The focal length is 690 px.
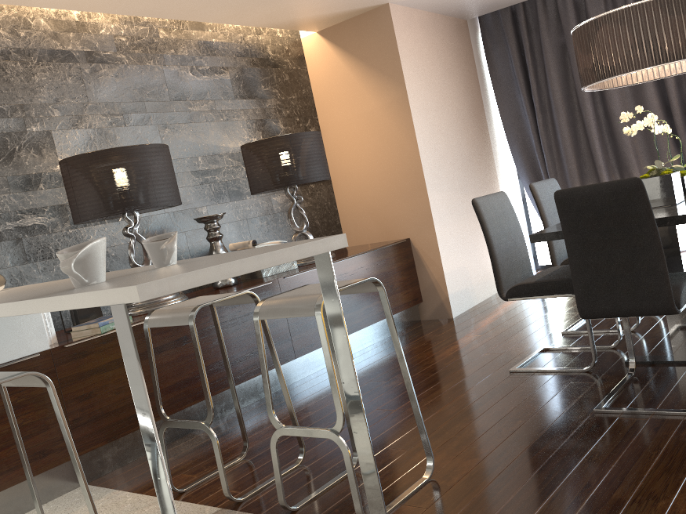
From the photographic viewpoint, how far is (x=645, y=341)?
3.64m

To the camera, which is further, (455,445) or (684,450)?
(455,445)

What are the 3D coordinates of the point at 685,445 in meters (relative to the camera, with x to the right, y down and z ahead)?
(1.21, 0.67, 2.34)

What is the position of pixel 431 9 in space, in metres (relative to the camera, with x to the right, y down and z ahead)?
(0.73, -2.06, 5.64)

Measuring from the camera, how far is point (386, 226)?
569 cm

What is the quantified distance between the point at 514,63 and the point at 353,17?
5.66 ft

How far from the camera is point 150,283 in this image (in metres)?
1.72

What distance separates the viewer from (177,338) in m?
3.95

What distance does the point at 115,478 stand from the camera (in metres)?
3.55

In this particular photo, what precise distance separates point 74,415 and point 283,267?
69.0 inches

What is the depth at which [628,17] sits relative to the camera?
3024 millimetres

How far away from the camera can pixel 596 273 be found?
2702 millimetres

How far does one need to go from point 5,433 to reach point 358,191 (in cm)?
326

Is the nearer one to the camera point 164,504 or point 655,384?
point 164,504

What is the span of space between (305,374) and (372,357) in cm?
46

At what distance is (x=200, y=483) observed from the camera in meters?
3.18

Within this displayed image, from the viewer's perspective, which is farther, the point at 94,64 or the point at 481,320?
the point at 481,320

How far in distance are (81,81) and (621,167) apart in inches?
171

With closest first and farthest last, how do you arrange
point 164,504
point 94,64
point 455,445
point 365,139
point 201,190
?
point 164,504 < point 455,445 < point 94,64 < point 201,190 < point 365,139

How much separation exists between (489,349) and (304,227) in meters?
1.72

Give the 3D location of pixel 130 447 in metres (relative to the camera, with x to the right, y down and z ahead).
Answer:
(-1.08, 0.97, 3.75)

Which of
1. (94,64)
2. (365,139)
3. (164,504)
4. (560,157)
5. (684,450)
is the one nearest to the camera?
(164,504)

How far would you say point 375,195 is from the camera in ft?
18.7
